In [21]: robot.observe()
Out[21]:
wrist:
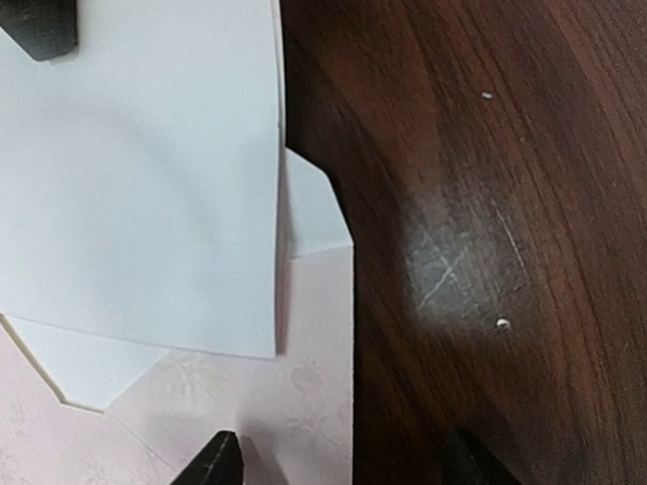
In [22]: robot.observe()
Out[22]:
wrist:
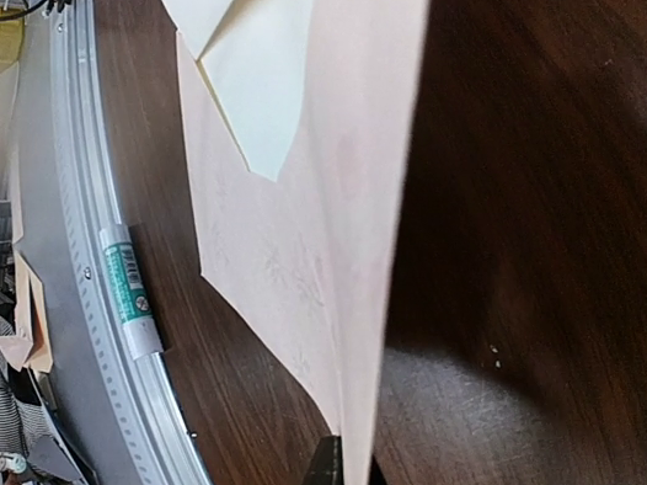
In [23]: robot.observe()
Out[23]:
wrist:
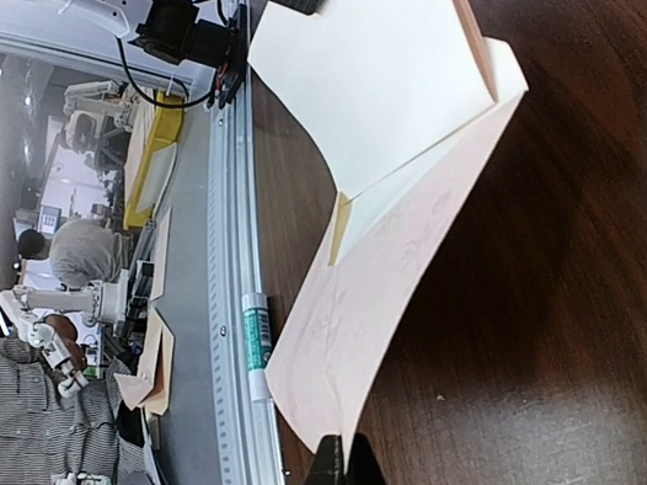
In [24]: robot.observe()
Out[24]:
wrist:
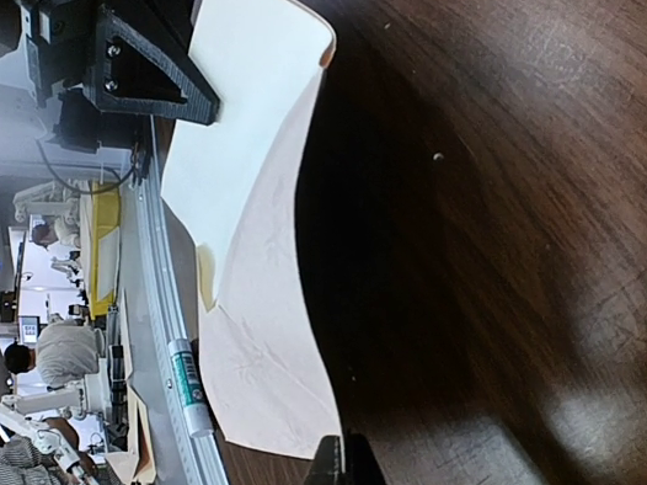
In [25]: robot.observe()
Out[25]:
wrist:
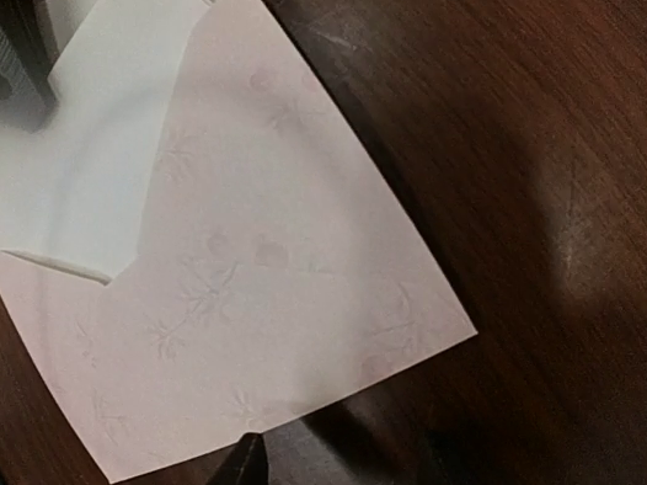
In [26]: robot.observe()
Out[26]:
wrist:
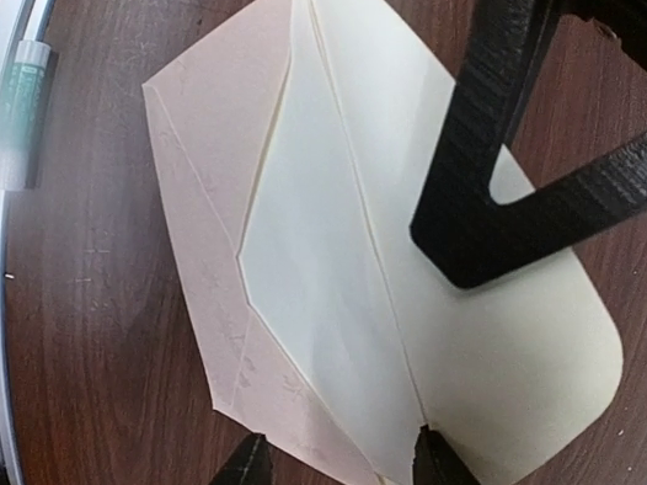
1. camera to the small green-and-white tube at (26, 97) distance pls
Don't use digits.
Eighteen centimetres
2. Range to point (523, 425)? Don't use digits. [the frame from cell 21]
Nine centimetres
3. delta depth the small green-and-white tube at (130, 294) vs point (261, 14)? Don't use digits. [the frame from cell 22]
Eight centimetres
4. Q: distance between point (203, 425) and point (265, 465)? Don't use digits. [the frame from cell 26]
Seventeen centimetres
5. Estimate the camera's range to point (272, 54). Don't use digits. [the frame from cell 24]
Thirteen centimetres
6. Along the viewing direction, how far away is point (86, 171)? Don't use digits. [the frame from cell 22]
Twenty-nine centimetres
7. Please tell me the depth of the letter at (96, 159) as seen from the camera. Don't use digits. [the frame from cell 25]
Twelve centimetres
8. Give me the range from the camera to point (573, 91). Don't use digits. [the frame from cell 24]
Eight centimetres
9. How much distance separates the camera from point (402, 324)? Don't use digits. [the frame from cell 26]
Eight centimetres
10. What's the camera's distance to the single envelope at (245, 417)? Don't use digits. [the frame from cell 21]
Ten centimetres
